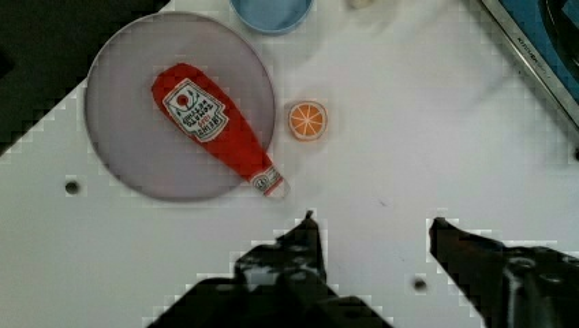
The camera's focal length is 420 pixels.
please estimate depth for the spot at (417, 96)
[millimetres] Close to 554mm.
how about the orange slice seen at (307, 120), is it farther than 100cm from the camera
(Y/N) N
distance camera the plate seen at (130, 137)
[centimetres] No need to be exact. The plate seen at (130, 137) sits about 55cm away.
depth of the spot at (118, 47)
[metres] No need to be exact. The depth is 0.52m.
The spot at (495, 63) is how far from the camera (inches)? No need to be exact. Estimated at 22in.
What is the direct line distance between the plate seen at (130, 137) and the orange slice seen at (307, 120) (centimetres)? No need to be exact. Estimated: 23cm.
